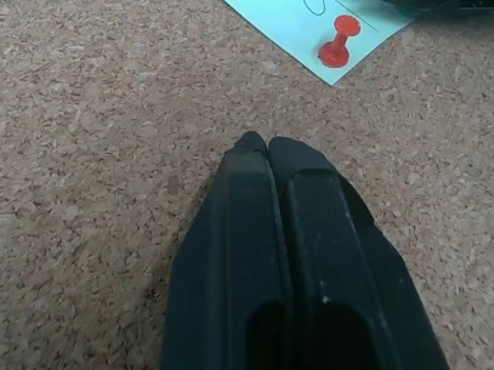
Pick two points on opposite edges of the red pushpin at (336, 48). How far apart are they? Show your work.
Actual size ≈ 1.4 cm
Edge pixels: (328, 66), (352, 17)
Size in the image = √((352 − 328)² + (66 − 17)²) = 55 px
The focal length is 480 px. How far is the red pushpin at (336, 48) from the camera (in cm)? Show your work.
Distance from the camera = focal length × actual size / size in the image = 480 × 1.4 / 55 = 12.2 cm
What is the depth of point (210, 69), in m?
0.121
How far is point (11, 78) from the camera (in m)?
0.110
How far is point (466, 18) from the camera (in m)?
0.152
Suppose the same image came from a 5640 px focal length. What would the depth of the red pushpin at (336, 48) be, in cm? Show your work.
Distance from the camera = focal length × actual size / size in the image = 5640 × 1.4 / 55 = 143.6 cm
